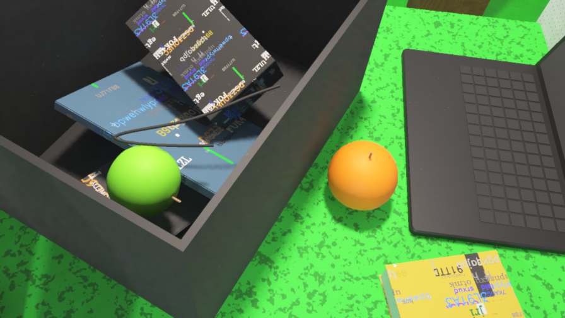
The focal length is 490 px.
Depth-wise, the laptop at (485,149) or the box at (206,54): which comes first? the box
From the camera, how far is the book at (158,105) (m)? 0.603 m
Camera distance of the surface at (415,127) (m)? 0.667 m
